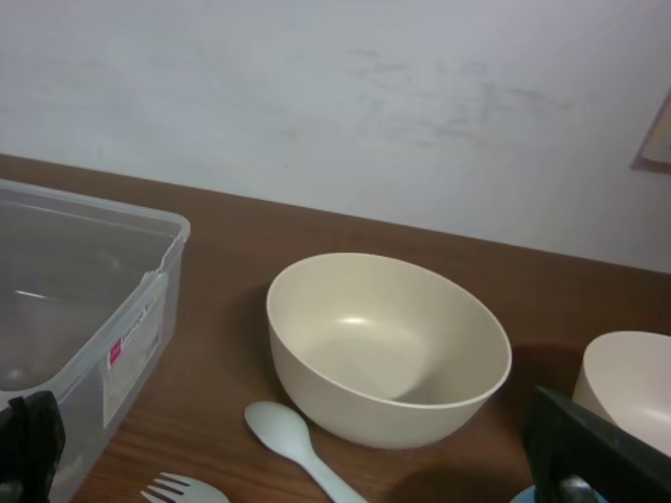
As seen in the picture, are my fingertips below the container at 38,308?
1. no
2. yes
2.

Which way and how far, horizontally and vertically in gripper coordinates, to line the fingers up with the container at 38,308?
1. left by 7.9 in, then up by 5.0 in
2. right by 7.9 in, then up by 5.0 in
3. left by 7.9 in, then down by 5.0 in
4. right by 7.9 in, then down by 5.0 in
3.

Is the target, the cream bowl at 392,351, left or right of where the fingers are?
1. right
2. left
1.

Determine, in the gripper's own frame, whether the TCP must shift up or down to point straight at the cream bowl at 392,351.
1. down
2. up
1.

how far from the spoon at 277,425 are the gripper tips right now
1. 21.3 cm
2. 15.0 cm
1.

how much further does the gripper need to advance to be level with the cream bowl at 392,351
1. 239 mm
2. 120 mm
1.

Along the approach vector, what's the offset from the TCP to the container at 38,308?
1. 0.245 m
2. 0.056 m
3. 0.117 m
1.

